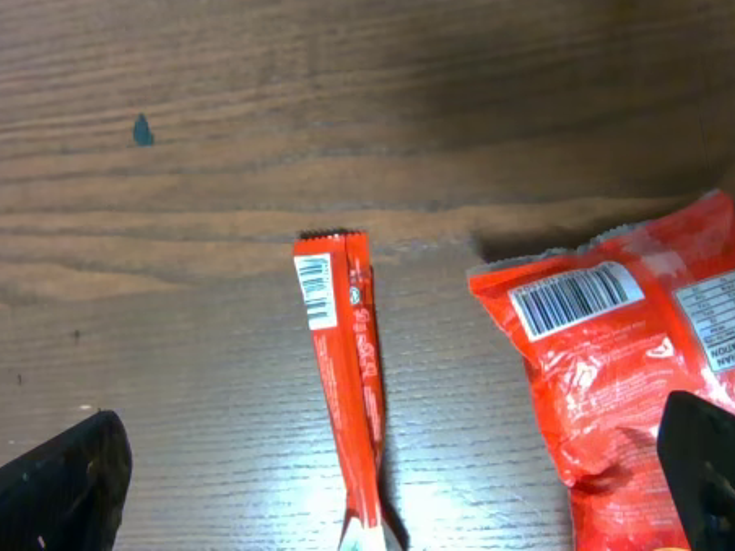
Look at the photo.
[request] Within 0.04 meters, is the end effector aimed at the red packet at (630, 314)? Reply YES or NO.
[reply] NO.
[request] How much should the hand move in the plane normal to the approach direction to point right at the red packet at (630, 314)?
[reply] Go 8.9 centimeters right and 2.6 centimeters down.
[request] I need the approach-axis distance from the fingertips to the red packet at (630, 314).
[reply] 9.2 centimeters in the pointing direction.
